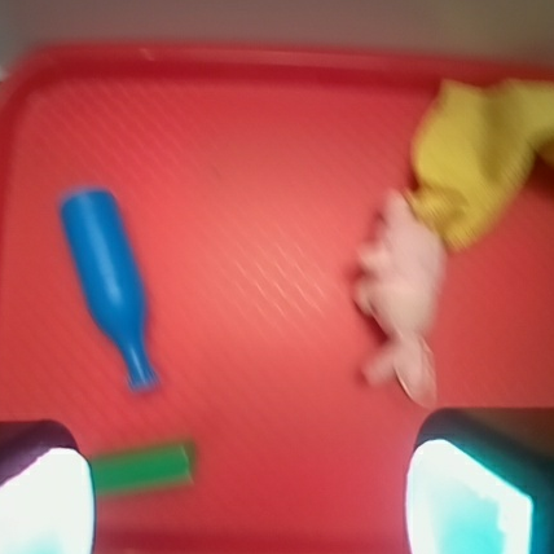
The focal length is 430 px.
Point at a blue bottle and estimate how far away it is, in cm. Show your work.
Pixel: (104, 256)
Endpoints: (82, 189), (144, 388)
Apparent span = sqrt((144 - 82)^2 + (388 - 189)^2) = 208 px
Actual span ≈ 12.1 cm
Distance from the camera = focal length * actual span / apparent span = 430 * 12.1 / 208 = 25.0 cm
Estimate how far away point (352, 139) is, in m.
0.282
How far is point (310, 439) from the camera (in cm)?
25.6
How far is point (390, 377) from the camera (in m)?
0.261
